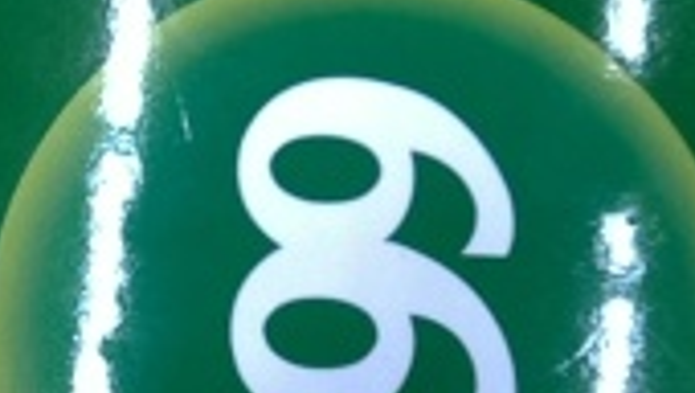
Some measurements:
| depth to the carton at <378, 280> (centimeters) | 7.1 |
| 3D dist the surface at <136, 104> to the carton at <378, 280> (centimeters) | 2.4 |
| the surface at <136, 104> camera depth (centimeters) | 7.1 |
| distance between the surface at <104, 350> and the surface at <329, 386> (centimeters) | 1.8 |
| the surface at <496, 288> distance from the surface at <79, 276> (centimeters) | 3.3 |
| the surface at <112, 42> depth (centimeters) | 7.2 |
